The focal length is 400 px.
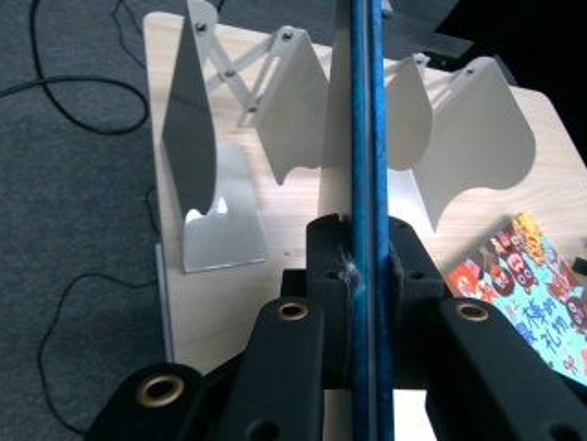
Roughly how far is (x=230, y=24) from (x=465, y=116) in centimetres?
125.9

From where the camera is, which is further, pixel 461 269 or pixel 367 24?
pixel 461 269

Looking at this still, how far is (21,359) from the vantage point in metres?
0.816

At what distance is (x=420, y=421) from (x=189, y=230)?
293mm

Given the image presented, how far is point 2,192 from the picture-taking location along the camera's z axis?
3.045 feet

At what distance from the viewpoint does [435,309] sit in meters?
0.073

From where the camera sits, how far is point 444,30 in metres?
1.730

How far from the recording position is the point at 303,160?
1.227 feet

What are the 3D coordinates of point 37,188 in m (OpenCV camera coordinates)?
(-0.594, -0.075, 0.959)

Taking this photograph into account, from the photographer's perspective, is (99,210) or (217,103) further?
(99,210)

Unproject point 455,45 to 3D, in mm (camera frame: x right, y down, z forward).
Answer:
(867, -935, 2053)

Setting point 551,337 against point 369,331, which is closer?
point 369,331

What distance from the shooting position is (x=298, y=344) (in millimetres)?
63

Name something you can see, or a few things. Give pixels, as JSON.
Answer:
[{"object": "white accordion book rack", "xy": [318, 138]}]

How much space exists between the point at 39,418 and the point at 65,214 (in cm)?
43.0

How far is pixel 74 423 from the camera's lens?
2.643 ft

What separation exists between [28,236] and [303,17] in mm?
1323

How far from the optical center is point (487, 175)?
0.434 m
